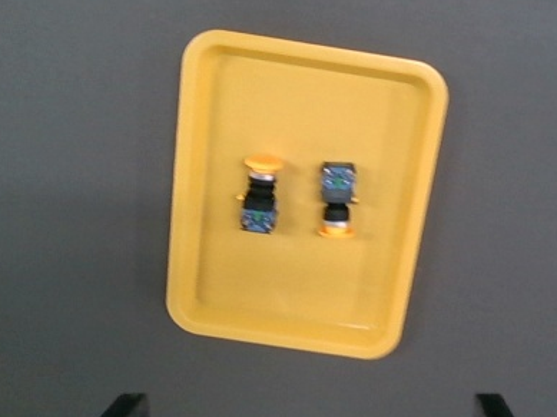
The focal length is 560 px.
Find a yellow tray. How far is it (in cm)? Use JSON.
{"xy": [305, 102], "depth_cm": 58.6}
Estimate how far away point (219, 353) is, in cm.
67.5
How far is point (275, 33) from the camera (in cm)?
57.0
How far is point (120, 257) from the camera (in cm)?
64.4
